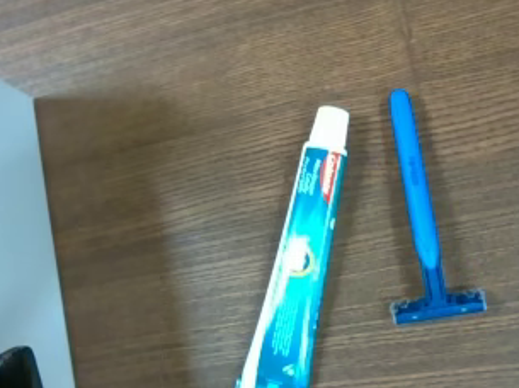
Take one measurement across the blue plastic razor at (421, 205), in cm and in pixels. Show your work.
Real span ≈ 11.0 cm
Edge pixels: (403, 90), (440, 317)
Span in pixels = √((440 − 403)² + (317 − 90)²) = 230 px
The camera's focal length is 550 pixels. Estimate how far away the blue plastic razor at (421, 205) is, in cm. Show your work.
Distance from the camera = focal length × real span / span in pixels = 550 × 11.0 / 230 = 26.3 cm
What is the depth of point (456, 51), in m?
0.289
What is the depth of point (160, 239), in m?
0.292
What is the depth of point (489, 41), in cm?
28.7
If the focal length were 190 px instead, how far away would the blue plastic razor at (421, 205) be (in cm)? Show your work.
Distance from the camera = focal length × real span / span in pixels = 190 × 11.0 / 230 = 9.1 cm
